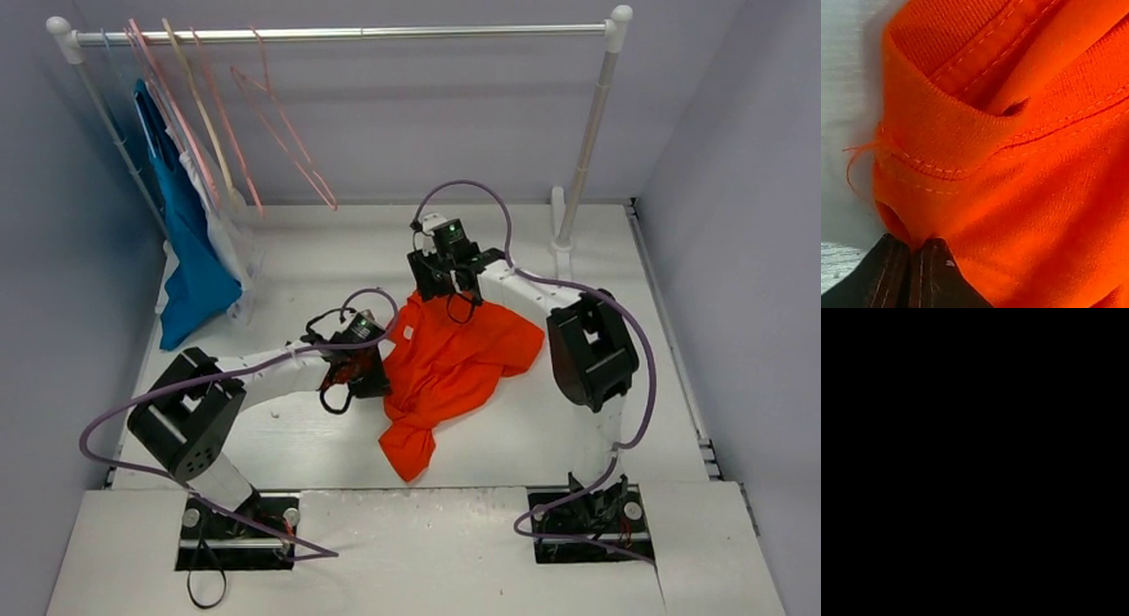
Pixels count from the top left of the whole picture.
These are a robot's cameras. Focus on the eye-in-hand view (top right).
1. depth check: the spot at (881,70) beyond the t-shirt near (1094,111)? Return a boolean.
false
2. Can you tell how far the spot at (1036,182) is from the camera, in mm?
Estimated at 151 millimetres.
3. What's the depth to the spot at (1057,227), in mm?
Its depth is about 160 millimetres.
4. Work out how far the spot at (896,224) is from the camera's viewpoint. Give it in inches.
Somewhere near 5.4 inches.
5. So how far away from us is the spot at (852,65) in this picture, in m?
I'd estimate 0.115 metres.
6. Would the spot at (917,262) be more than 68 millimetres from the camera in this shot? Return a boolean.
true
